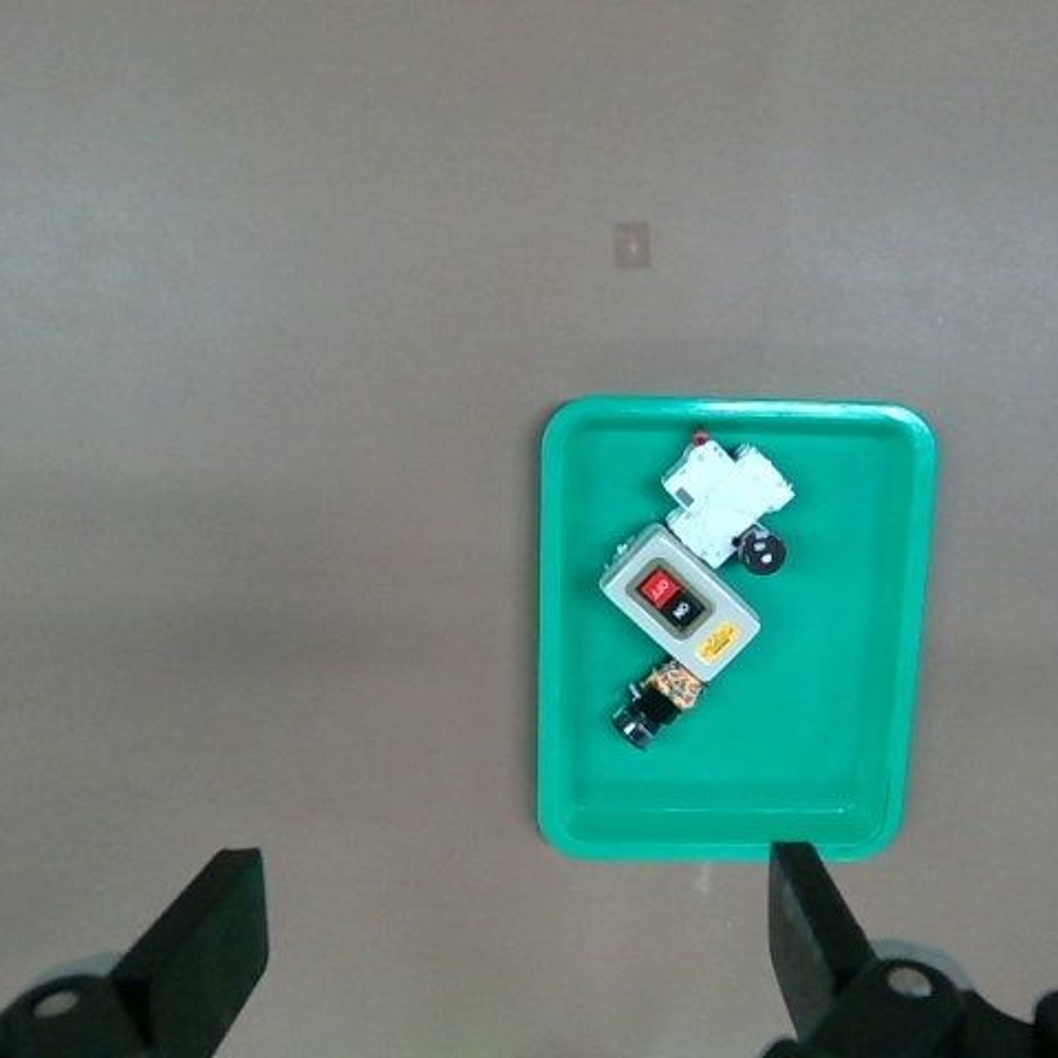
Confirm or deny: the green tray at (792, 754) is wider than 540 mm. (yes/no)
No
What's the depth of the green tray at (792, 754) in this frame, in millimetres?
631 mm.
